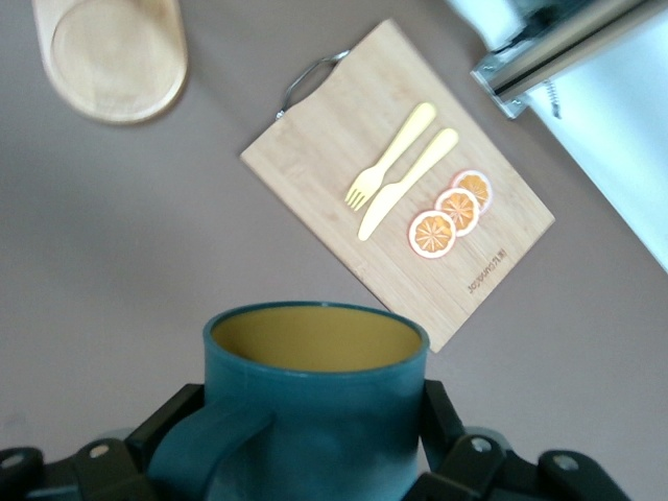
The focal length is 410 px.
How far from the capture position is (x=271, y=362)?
169 mm

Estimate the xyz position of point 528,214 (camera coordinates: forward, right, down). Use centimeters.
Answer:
(51.3, 24.4, -5.2)

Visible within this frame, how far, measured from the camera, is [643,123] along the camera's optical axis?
57.6 centimetres

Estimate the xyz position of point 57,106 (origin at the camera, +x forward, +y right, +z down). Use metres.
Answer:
(0.415, -0.289, -0.153)

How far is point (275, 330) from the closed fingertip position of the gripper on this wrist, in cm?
3.5

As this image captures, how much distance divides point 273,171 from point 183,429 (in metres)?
0.371

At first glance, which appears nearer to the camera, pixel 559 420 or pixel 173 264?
pixel 173 264

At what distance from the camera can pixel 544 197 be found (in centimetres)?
53.4

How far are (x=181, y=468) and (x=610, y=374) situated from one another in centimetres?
64.2

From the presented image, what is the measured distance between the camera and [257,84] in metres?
0.456

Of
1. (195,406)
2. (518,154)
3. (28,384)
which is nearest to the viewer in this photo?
(195,406)

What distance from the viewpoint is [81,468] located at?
10.2 cm

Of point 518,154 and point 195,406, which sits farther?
point 518,154

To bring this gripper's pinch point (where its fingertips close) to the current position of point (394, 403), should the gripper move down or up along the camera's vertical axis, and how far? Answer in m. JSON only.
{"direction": "up", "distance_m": 0.018}

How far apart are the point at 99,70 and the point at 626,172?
0.681 m

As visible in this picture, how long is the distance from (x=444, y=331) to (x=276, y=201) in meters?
0.254

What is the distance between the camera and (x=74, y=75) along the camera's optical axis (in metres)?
0.410

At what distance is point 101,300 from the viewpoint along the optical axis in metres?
0.426

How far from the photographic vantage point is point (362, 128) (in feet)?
1.527

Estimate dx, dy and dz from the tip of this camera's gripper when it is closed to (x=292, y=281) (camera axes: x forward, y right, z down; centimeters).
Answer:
(30.4, -4.1, -3.2)

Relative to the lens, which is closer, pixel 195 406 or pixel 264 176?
pixel 195 406

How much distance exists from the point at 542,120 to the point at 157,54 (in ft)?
1.567

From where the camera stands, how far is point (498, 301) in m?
0.524

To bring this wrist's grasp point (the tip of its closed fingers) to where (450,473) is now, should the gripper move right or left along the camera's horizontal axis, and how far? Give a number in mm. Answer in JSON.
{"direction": "right", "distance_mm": 38}

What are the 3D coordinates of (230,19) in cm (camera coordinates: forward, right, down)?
(44.9, -12.0, -26.4)

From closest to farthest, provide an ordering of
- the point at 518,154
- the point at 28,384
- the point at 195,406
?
the point at 195,406 → the point at 28,384 → the point at 518,154

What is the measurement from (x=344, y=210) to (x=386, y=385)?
358 mm
